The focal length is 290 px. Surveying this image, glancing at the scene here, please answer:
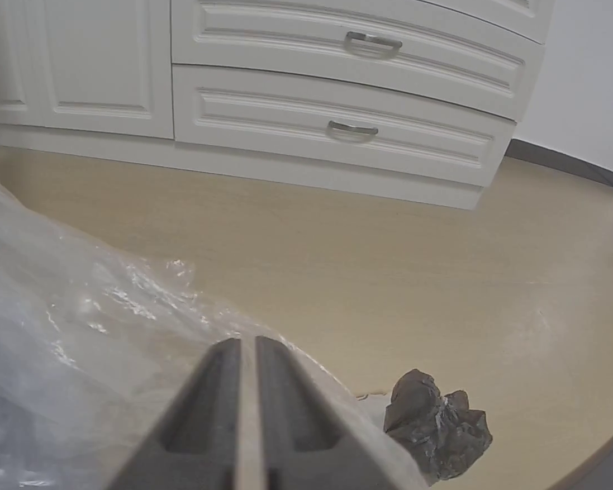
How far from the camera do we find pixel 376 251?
574mm

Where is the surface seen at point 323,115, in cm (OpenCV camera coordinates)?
(4.3, -26.6, 57.0)

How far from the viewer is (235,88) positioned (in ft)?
1.706

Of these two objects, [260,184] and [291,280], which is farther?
[260,184]

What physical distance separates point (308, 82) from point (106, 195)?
499 millimetres

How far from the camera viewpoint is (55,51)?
404mm

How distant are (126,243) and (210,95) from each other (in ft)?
1.142

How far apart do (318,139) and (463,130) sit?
0.334 meters

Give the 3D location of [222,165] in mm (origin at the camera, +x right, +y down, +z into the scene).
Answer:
(-200, -190, 655)

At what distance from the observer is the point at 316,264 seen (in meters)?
0.518

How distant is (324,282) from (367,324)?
9.6 centimetres

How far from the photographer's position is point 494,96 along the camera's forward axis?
0.543 metres

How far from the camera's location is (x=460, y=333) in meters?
0.463

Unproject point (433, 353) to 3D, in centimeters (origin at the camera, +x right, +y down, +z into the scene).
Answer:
(19.4, 16.4, 42.9)

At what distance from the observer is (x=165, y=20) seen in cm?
40.9

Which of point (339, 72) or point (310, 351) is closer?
point (310, 351)

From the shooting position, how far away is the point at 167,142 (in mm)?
606

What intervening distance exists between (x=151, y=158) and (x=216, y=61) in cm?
30.8

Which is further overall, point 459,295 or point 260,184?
point 260,184

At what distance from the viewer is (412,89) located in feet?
1.743

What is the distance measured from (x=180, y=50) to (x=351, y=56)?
34.2 centimetres
